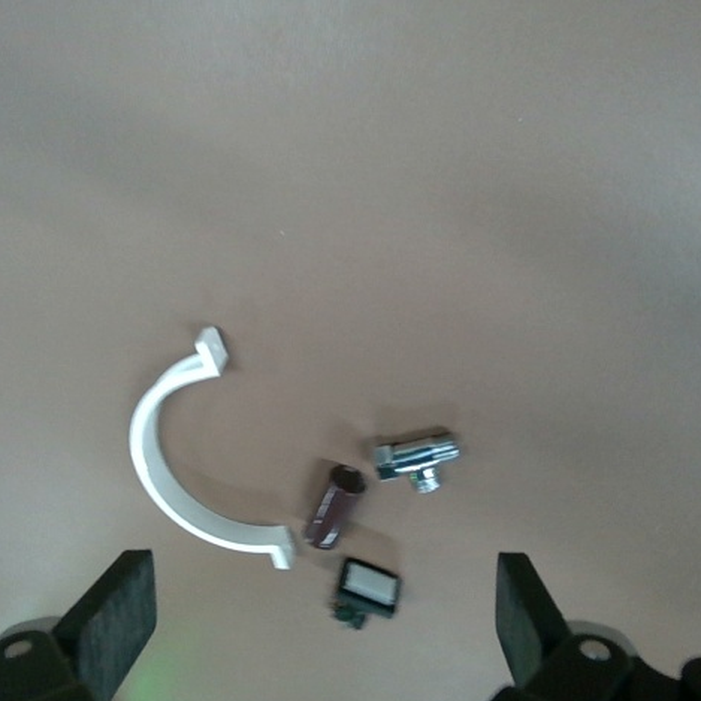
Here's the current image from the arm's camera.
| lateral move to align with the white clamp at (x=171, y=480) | left: 0.140 m |
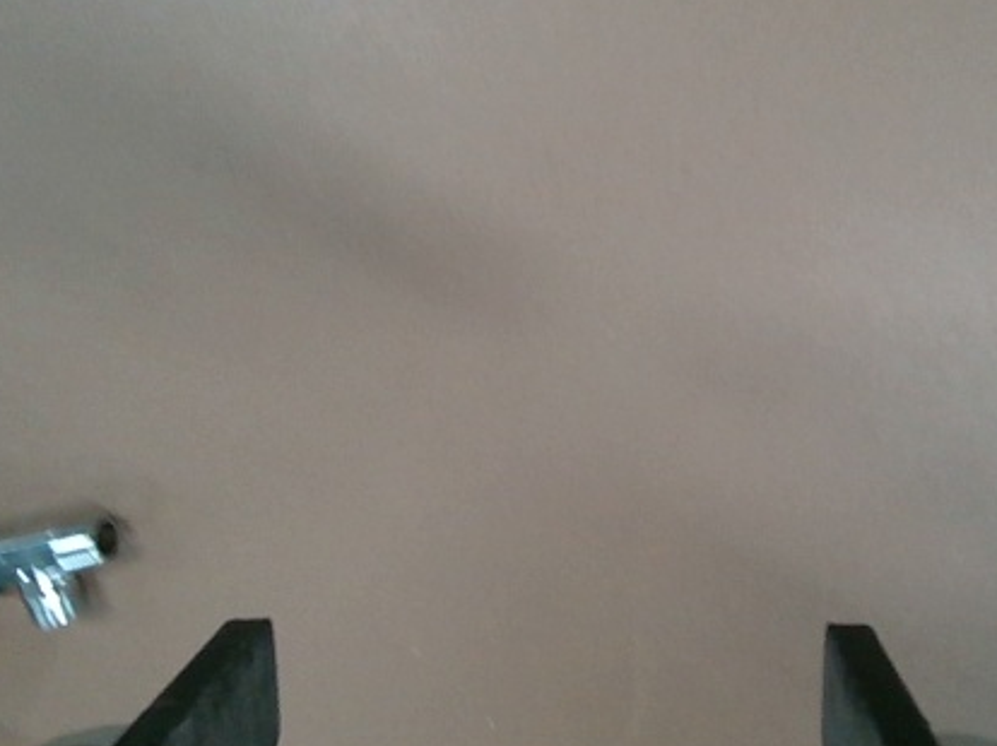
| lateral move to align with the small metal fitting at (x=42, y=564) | left: 0.203 m |
